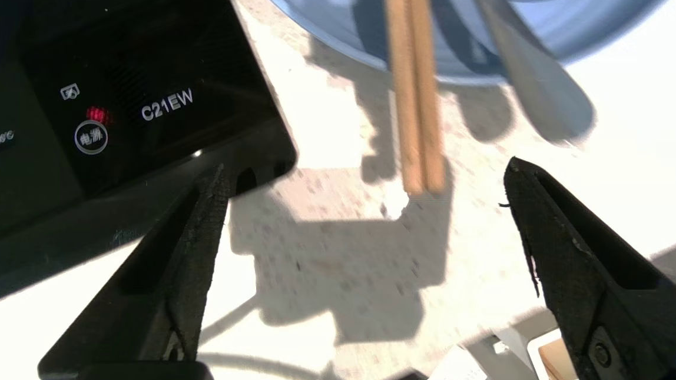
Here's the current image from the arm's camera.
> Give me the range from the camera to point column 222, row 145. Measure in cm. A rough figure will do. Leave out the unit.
15
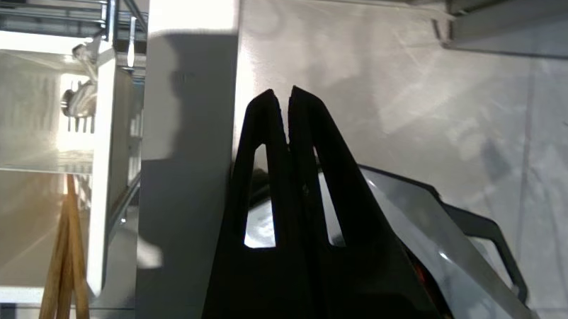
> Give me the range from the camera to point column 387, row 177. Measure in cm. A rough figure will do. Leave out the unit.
66
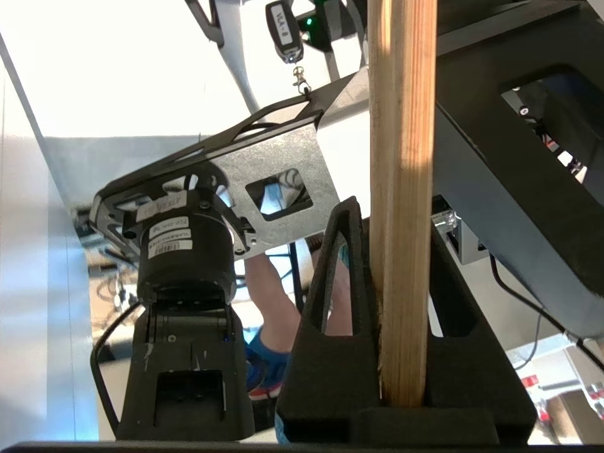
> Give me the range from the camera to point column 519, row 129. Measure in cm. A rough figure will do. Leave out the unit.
27
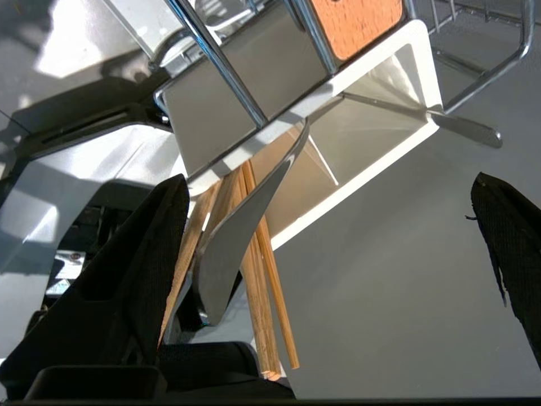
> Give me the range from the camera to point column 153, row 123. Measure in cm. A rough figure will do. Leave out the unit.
49
